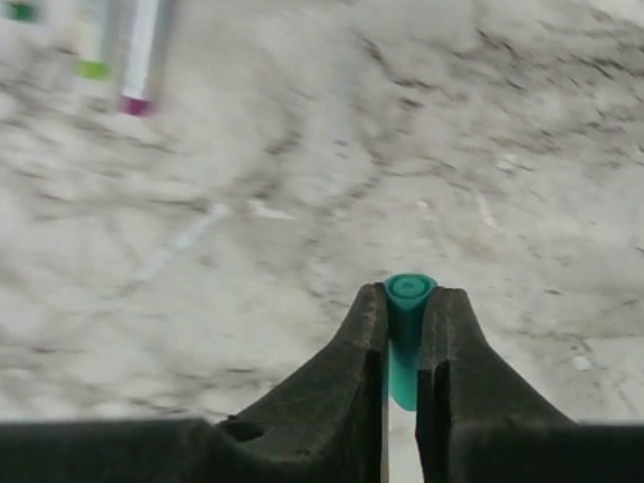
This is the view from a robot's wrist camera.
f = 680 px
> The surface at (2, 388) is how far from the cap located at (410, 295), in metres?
0.314 m
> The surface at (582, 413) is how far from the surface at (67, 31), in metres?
0.250 m
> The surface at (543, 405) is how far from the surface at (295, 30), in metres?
0.191 m
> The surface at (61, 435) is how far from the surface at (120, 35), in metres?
0.266 m
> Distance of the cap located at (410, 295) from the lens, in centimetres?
13.4 cm
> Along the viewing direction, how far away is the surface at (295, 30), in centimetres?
24.1 cm
